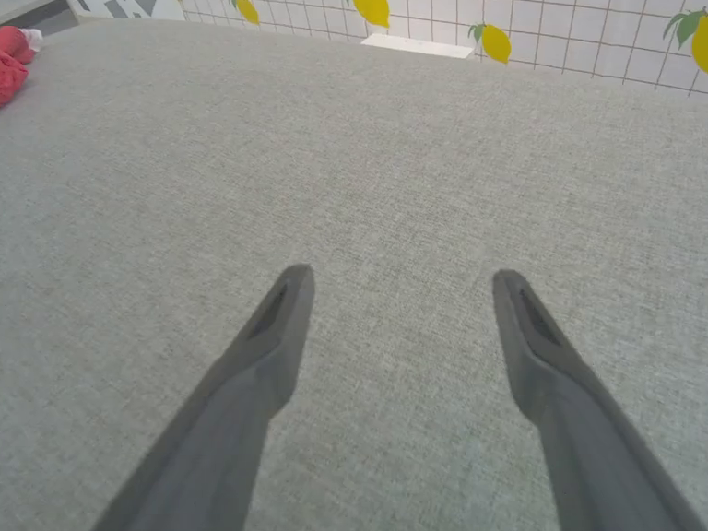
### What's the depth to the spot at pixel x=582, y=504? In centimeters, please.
6.4 cm, roughly.

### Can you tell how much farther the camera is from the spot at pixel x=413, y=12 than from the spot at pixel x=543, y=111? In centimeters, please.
Roughly 56.4 cm.

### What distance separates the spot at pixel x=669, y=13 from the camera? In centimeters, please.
I'd estimate 58.8 cm.

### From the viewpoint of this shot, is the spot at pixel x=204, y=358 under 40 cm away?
Yes

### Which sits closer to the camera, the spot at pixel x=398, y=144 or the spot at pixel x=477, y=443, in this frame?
The nearer one is the spot at pixel x=477, y=443.

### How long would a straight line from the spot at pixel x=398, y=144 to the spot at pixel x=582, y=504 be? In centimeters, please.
Approximately 19.6 cm.

